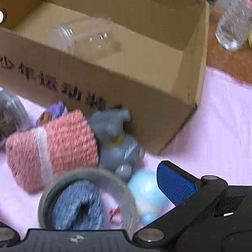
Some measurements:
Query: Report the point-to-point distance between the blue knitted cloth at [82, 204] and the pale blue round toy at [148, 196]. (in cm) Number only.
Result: 7.6
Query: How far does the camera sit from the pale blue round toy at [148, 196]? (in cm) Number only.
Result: 23.1
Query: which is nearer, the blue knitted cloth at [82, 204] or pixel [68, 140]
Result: blue knitted cloth at [82, 204]
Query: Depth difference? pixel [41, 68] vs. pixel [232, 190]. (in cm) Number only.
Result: 14.7
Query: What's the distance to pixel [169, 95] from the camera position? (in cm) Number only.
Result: 21.5
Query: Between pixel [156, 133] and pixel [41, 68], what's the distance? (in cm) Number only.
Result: 13.5
